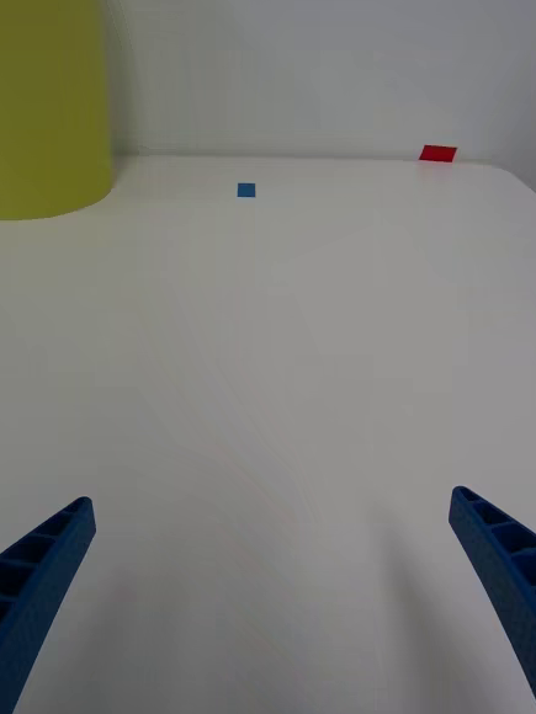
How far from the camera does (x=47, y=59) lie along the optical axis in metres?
0.373

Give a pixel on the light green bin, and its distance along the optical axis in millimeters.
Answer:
[35,96], 382 millimeters

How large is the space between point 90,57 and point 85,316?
0.240 m

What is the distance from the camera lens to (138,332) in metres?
0.324

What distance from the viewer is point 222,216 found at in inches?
18.43

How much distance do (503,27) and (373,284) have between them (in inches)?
14.86

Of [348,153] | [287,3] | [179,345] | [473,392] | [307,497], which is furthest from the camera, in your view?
[348,153]

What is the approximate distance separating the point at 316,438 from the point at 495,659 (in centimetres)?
12.4

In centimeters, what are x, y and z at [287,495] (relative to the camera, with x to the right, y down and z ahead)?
(1.0, 6.7, 23.2)

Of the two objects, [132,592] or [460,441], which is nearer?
[132,592]

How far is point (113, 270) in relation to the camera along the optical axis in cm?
38.2

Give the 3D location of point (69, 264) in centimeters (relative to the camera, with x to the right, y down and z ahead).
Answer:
(-15.8, -7.4, 38.7)

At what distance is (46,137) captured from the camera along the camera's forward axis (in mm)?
406

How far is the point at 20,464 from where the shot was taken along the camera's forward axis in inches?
9.36

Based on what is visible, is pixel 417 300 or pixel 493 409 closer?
pixel 493 409

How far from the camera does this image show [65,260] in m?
0.392

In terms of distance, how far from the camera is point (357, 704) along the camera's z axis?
0.166 m

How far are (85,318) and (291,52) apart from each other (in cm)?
39.5
